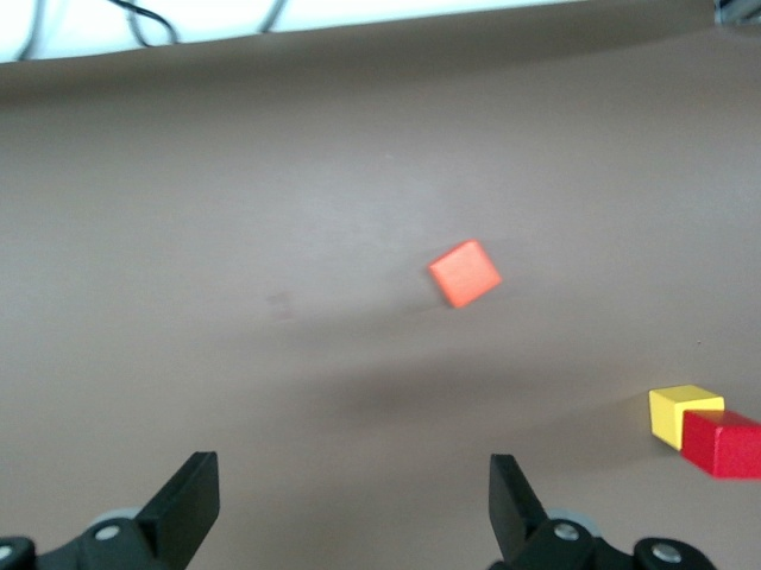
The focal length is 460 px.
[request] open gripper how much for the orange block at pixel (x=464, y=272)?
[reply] 5.3 centimeters
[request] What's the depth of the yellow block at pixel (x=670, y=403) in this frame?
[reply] 47.0 centimeters
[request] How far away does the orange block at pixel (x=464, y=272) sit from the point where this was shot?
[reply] 44.1 centimeters
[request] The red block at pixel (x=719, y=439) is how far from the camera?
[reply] 40.7 centimeters
